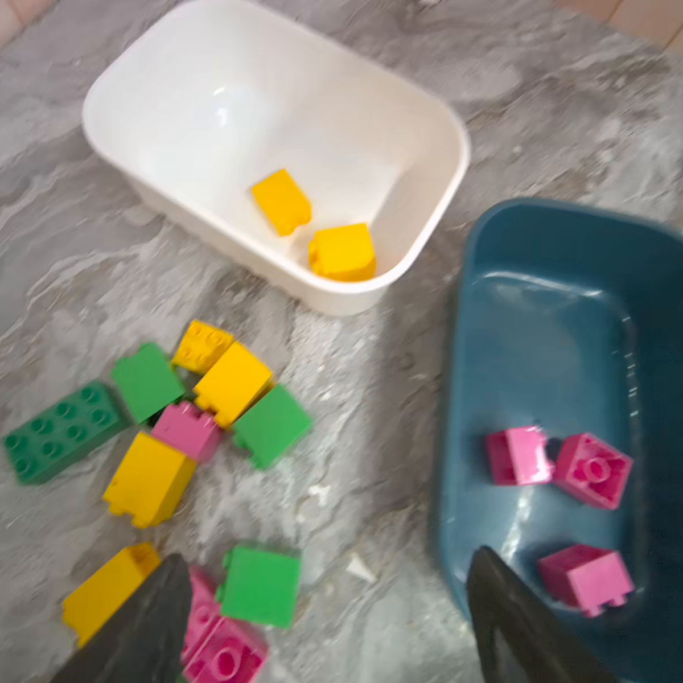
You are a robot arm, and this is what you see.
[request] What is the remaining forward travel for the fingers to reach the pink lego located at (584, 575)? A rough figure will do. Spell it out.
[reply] Seventy-five millimetres
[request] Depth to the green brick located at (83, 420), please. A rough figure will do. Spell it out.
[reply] Two hundred forty-one millimetres
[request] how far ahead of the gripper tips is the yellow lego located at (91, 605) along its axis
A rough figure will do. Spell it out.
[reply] Sixty-five millimetres
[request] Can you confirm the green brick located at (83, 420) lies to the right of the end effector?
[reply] No
